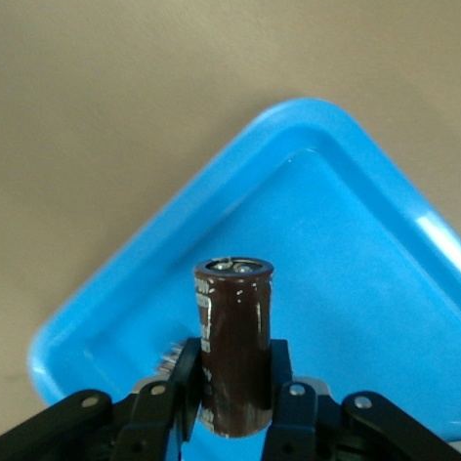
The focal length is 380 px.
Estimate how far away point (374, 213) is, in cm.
22.6
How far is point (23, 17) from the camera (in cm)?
24.9
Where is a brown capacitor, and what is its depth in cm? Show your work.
Position in the image: (234, 343)
Opposite edges: (233, 257), (233, 438)
Size in the image = 438 - 257 = 181 px
Physical size ≈ 6.5 cm
Distance from the camera = focal length * physical size / size in the image = 380 * 6.5 / 181 = 13.6 cm
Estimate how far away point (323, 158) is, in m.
0.226
